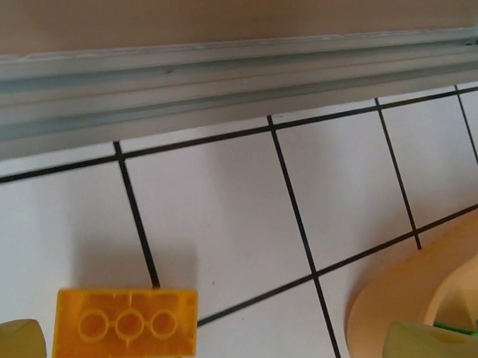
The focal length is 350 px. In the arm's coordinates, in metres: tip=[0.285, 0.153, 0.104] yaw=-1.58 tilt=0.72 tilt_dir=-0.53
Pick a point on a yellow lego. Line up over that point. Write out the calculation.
Yellow lego: pixel (104, 326)
Spot straight below the gripper: (148, 306)
Offset right in the picture ≈ -0.019 m
Offset up in the picture ≈ -0.008 m
Picture right, in the arm's axes = (cos(yaw), sin(yaw)) = (cos(-1.58), sin(-1.58)) = (-0.009, -1.000)
Picture up, in the arm's axes = (-sin(yaw), cos(yaw)) = (1.000, -0.009)
Move = offset right * picture right + offset up * picture up = -0.019 * (-0.009, -1.000) + (-0.008) * (1.000, -0.009) = (-0.008, 0.019) m
New position = tip + move = (0.285, 0.153) + (-0.008, 0.019) = (0.277, 0.172) m
Length of the move = sqrt((-0.008)^2 + 0.019^2) = 0.021 m
Lined up before moving (within 0.02 m)? 0.021 >= 0.02, so no
